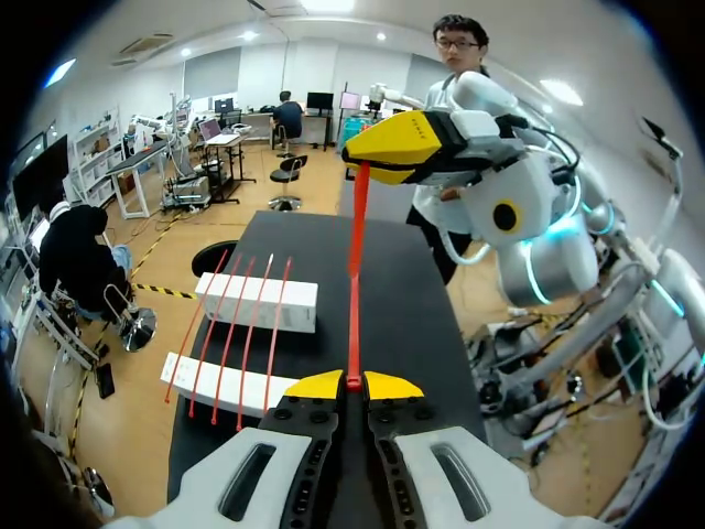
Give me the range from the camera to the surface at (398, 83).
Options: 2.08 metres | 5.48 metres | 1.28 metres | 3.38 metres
3.38 metres
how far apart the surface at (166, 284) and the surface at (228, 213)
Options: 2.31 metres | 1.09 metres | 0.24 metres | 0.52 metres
1.09 metres
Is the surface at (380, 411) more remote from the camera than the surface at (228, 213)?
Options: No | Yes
No
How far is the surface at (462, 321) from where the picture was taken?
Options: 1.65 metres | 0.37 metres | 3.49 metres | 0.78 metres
1.65 metres
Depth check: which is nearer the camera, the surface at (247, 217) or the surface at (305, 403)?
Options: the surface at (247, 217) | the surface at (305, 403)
the surface at (305, 403)
